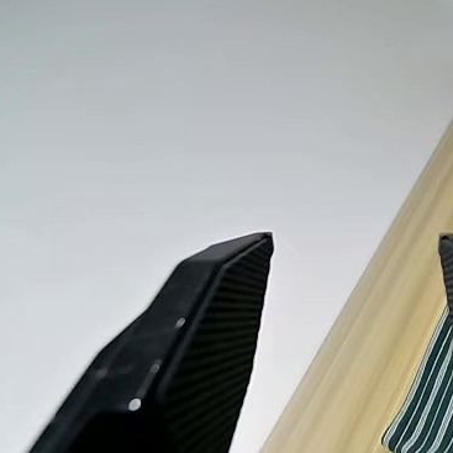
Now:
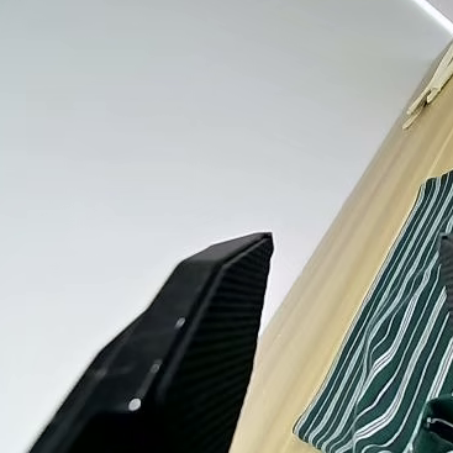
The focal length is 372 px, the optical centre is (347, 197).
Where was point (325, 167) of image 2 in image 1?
[381, 173]
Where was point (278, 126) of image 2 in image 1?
[334, 134]
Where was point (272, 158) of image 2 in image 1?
[329, 166]
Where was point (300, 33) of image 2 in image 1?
[352, 42]
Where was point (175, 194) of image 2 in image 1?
[241, 204]
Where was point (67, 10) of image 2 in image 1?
[138, 35]
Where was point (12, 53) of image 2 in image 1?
[92, 77]
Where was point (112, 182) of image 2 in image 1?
[184, 194]
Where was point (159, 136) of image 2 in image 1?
[225, 149]
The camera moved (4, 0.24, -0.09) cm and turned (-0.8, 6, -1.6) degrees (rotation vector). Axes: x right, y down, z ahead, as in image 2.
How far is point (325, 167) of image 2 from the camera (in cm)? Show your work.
Match in image 1: (381, 173)
Lens distortion: small
With the camera's turn undone = (381, 173) rotated by (0.8, -6, 1.6) degrees = (343, 168)
Parallax in x = 343 - 325 = 18 px
Pixels from centre = 343 - 347 = -4 px
Depth = (focal length * move right - pixels from centre * move ahead) / parallax = (372 * 4 - (-4) * (-0.09)) / 18 = (1488 - 0.36) / 18 = 1487.64 / 18 = 82.6 cm
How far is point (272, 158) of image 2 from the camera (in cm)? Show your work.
Match in image 1: (329, 166)
Lens distortion: small
With the camera's turn undone = (329, 166) rotated by (0.8, -6, 1.6) degrees = (291, 159)
Parallax in x = 291 - 272 = 19 px
Pixels from centre = 291 - 347 = -56 px
Depth = (focal length * move right - pixels from centre * move ahead) / parallax = (372 * 4 - (-56) * (-0.09)) / 19 = (1488 - 5.04) / 19 = 1482.96 / 19 = 78.1 cm
